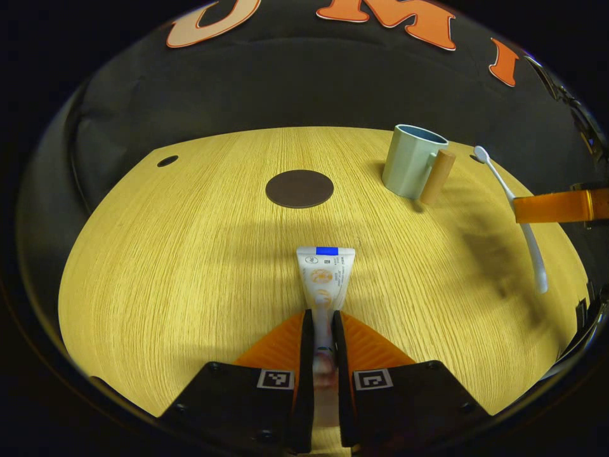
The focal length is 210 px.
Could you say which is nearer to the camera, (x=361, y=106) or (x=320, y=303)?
(x=320, y=303)

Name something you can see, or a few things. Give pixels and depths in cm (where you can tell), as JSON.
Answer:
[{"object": "white toothbrush", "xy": [532, 243]}, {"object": "dark round coaster", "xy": [299, 188], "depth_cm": 27.5}, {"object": "white toothpaste tube", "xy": [325, 273], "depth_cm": 15.1}, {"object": "cup", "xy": [412, 162], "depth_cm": 21.4}, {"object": "wooden table", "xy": [171, 266], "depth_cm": 19.0}, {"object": "wooden handle", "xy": [438, 178], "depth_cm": 18.6}]

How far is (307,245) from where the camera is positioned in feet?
0.68

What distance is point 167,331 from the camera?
5.41 inches

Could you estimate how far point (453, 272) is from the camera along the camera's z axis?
174 mm

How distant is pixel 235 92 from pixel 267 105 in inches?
3.69

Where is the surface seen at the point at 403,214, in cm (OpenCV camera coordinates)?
(12.6, -2.1, 23.7)

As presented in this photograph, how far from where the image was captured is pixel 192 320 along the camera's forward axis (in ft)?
0.49

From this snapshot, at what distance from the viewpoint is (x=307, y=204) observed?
250 mm

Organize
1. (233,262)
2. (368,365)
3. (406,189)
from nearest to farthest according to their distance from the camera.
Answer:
(368,365)
(233,262)
(406,189)

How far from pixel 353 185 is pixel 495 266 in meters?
0.24

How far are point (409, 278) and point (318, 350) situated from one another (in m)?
0.13

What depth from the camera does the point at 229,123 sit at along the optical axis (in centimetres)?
44.5

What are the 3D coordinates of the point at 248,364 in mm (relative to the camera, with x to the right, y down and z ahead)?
(-27, 70, 71)

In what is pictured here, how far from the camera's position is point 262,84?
1.176ft

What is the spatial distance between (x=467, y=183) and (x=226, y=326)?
0.47m

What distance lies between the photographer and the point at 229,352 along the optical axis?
0.424 ft

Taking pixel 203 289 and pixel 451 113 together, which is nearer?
pixel 203 289
